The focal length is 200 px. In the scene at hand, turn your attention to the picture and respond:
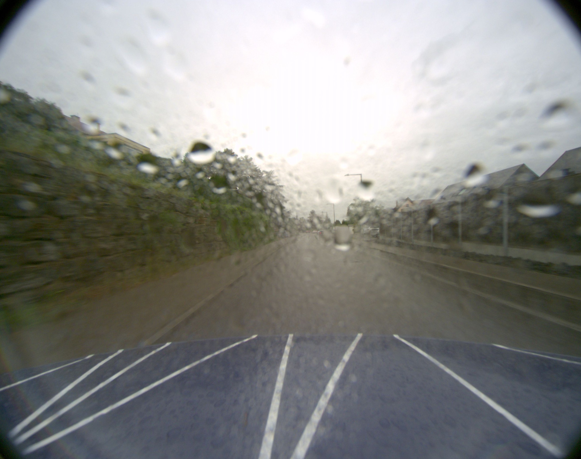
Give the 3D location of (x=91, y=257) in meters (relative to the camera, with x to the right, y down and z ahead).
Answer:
(-4.64, 0.59, 4.73)

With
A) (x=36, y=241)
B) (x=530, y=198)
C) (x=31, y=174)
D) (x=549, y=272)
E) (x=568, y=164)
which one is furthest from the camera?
(x=568, y=164)

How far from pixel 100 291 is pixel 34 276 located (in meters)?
1.07

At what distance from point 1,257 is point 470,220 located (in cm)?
1535

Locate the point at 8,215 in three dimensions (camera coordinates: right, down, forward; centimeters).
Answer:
(-494, -28, 356)

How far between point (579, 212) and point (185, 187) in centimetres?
1638

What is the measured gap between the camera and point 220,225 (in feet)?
41.6

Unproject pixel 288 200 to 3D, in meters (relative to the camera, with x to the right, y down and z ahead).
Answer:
(-0.68, -7.43, 48.68)

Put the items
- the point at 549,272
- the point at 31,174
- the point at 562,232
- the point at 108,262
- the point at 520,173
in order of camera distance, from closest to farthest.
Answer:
the point at 31,174 → the point at 108,262 → the point at 549,272 → the point at 562,232 → the point at 520,173

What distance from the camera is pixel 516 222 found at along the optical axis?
801 cm

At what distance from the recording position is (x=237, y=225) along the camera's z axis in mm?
15077

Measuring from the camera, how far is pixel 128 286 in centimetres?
527

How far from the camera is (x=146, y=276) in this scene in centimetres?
592

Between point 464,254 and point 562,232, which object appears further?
point 464,254

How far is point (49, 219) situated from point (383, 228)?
25.0 m

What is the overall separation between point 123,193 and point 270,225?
77.1 ft

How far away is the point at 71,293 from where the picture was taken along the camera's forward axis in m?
4.14

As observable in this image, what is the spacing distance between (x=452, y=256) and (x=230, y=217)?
13.2 m

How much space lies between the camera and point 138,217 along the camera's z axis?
648cm

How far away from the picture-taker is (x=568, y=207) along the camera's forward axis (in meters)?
6.45

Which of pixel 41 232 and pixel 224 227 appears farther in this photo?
pixel 224 227

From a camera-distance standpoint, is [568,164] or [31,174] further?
[568,164]

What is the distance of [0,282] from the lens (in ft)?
10.6
